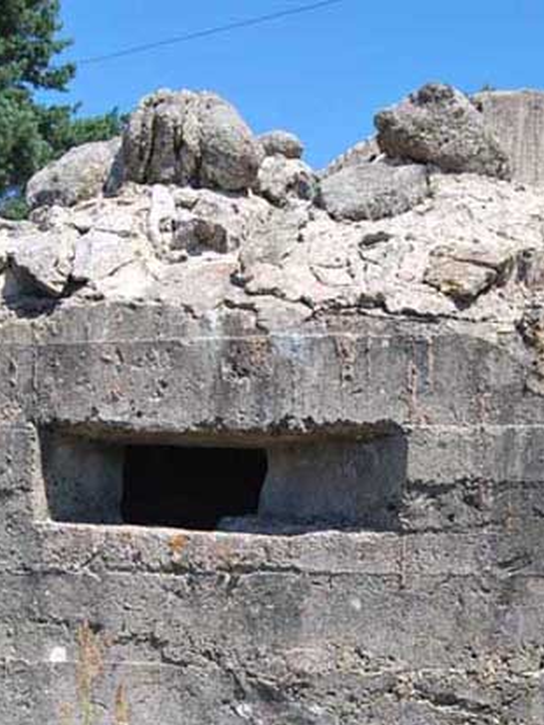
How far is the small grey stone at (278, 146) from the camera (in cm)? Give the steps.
Edge pixels: (259, 140), (304, 146)
Real span ≈ 20.3 cm
Apparent span = √((304 − 259)² + (146 − 140)²) = 45 px
Focal length ≈ 1300 px
Depth = focal length × real span / apparent span = 1300 × 20.3 / 45 = 586.4 cm
